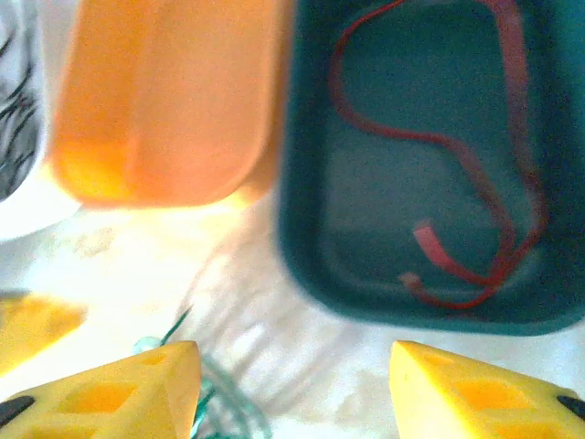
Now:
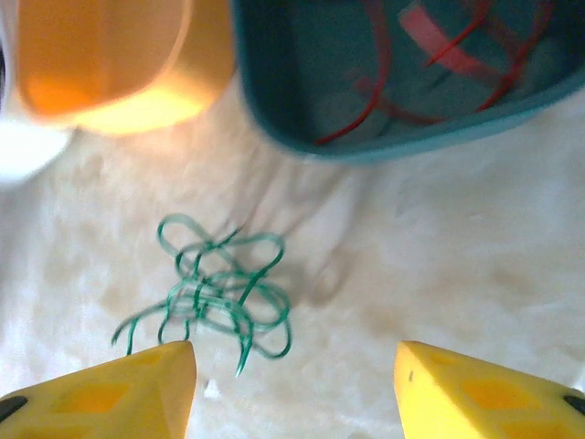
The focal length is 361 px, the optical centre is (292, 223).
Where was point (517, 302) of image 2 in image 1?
out of view
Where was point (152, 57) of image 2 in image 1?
[187, 143]
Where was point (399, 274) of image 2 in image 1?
hidden
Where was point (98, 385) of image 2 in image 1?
on the gripper
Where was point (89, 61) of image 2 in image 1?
[118, 133]
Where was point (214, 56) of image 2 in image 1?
[264, 171]
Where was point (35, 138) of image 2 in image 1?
[50, 205]
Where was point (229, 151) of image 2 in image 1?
[259, 254]
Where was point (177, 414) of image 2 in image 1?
on the gripper
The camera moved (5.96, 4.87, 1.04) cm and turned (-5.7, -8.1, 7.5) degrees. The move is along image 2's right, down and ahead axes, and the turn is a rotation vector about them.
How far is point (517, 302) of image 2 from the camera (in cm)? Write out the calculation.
Match in image 1: out of view, so can't triangulate
Estimated depth ≈ 18.1 cm
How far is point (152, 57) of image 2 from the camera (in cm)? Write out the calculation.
Match in image 1: (187, 143)
Lens distortion: small
Corrected for the turn = (187, 143) rotated by (5.7, 8.1, -7.5) degrees = (227, 119)
Shift in x = 227 - 152 = 75 px
Pixels from centre = 227 - 292 = -65 px
Depth = (focal length * move right - pixels from centre * move ahead) / shift = (361 * 5.96 - (-65) * 1.04) / 75 = (2151.56 - (-67.6)) / 75 = 2219.16 / 75 = 29.6 cm
